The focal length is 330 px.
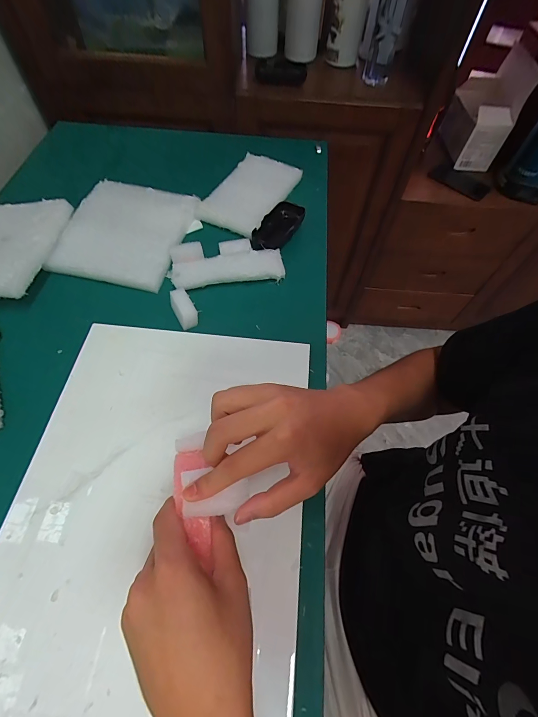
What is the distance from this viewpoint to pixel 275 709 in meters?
0.270

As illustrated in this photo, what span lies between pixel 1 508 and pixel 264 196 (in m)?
0.580

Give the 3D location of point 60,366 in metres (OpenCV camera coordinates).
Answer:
(-0.278, 0.011, 0.437)

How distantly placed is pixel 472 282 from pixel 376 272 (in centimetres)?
32.5

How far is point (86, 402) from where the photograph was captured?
39.3 cm

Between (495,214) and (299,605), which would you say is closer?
(299,605)

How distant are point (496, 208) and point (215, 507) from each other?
1.083 m

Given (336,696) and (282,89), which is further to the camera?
(282,89)

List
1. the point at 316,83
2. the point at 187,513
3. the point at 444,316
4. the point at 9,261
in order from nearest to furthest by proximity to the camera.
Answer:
the point at 187,513 < the point at 9,261 < the point at 316,83 < the point at 444,316

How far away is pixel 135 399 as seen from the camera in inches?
15.73

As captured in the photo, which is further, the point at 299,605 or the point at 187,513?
the point at 299,605

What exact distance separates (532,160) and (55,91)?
1165mm

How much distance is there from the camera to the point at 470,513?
234mm

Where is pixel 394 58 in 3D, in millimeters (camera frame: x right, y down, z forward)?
(319, -765, 839)

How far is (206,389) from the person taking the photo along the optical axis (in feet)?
1.331

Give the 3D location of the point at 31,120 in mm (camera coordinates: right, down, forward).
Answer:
(-560, -560, 775)

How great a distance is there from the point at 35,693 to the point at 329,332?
4.265 ft

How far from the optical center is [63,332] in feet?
1.485

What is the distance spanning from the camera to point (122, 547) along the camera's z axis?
32.2cm

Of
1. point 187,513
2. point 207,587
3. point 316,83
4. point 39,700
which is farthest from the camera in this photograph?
point 316,83

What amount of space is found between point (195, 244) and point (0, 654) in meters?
0.505

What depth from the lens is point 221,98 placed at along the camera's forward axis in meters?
0.769

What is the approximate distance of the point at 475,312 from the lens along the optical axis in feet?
4.093
